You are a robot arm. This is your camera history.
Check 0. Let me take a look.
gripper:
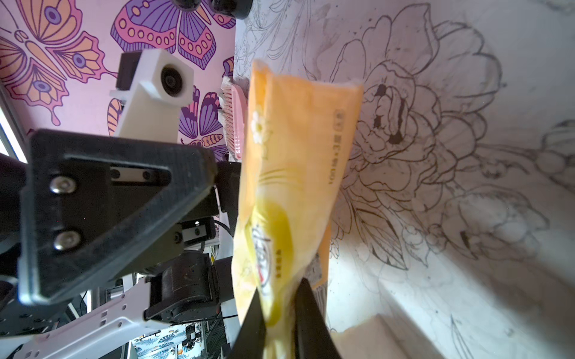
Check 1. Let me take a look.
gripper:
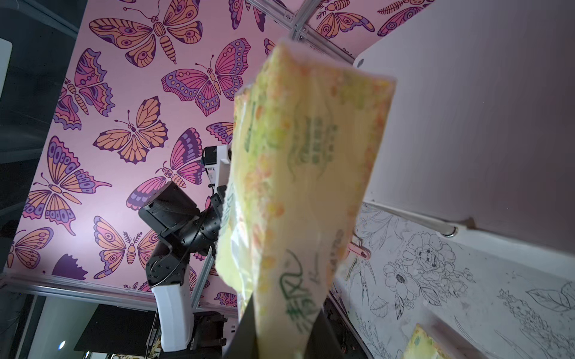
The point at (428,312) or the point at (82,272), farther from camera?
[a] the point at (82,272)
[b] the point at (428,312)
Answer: [a]
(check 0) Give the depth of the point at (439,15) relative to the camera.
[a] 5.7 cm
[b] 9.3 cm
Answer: [b]
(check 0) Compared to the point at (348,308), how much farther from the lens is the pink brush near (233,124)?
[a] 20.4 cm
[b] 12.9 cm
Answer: [a]
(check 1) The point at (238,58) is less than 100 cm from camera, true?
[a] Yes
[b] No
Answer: [a]
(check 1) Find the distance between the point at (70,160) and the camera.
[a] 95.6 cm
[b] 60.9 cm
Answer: [b]
